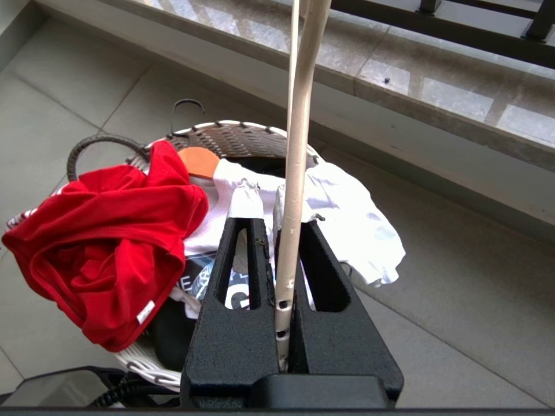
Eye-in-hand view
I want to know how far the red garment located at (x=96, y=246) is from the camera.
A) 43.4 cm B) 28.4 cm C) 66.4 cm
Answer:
A) 43.4 cm
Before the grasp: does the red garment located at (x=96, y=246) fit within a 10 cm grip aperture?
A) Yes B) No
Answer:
B) No
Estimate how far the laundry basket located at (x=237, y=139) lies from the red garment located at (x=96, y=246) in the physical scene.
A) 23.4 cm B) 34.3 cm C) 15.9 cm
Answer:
A) 23.4 cm
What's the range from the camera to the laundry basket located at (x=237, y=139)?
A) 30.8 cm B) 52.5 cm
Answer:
B) 52.5 cm
